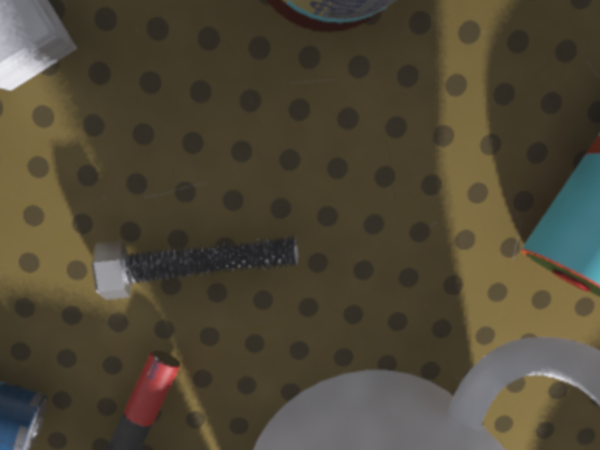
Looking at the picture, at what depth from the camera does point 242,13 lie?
0.174m

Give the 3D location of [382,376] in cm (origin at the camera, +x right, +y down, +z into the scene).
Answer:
(2.7, 5.1, 19.1)

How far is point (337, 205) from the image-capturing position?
18.6cm

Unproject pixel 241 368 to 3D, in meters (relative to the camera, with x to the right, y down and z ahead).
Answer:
(-0.020, 0.049, 0.189)

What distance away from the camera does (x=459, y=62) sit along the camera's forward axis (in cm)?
18.5

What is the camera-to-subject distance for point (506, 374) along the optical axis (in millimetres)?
163

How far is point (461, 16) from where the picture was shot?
0.602 ft

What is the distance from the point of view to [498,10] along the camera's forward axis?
0.607 ft

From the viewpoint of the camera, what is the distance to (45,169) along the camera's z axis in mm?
171

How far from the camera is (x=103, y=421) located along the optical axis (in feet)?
0.606
